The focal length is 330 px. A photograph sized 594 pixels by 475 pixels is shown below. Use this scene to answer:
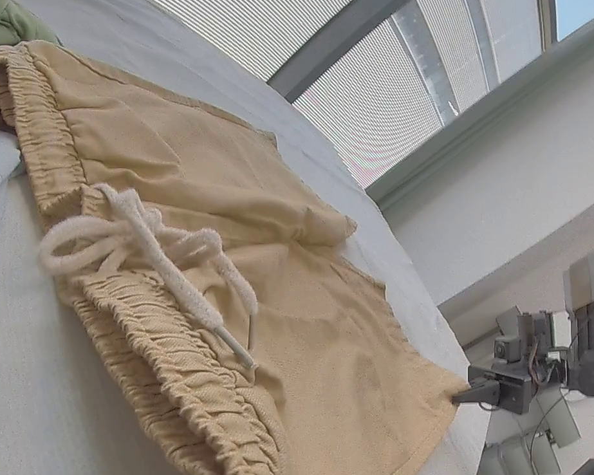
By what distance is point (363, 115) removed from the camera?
5.977 ft

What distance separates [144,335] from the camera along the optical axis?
86mm

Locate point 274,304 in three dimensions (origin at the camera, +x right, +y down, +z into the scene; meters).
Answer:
(-0.016, 0.047, 0.237)

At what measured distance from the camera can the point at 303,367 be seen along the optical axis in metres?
0.213

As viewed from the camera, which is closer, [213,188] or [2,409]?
[2,409]

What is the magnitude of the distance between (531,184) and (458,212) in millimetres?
488

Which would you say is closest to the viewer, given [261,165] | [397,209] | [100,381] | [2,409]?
[2,409]

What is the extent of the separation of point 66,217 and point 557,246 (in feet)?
8.801

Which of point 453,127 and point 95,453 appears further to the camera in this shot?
point 453,127

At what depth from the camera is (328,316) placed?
0.292 m

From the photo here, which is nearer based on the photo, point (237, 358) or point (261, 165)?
point (237, 358)

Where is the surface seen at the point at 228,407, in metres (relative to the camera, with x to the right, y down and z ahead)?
(-0.018, 0.044, 0.078)

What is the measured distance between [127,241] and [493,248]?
2.206 meters

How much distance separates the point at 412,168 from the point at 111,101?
2140mm

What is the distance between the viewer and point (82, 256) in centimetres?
10.9

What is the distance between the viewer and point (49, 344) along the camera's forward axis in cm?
10.3

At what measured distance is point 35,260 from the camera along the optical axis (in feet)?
0.402

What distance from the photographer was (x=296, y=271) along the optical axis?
0.300 m

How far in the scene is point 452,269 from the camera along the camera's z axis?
6.654ft

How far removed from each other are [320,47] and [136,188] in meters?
1.547

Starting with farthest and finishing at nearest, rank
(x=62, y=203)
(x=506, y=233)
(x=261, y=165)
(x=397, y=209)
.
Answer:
1. (x=397, y=209)
2. (x=506, y=233)
3. (x=261, y=165)
4. (x=62, y=203)

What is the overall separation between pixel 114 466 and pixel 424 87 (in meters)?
2.099

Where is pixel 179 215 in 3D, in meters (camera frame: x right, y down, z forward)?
(-0.068, -0.015, 0.193)
